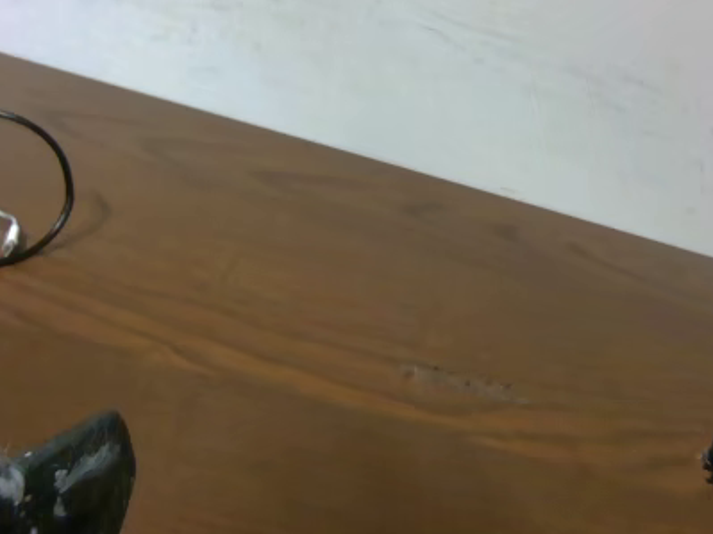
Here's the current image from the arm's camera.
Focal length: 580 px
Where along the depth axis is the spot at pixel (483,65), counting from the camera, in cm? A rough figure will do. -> 53cm
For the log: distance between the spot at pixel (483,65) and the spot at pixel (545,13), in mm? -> 69mm
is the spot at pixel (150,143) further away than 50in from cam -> No
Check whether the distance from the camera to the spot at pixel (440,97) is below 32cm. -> No
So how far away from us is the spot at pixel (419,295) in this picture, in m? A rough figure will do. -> 0.42m
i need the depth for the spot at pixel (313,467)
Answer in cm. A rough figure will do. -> 28cm
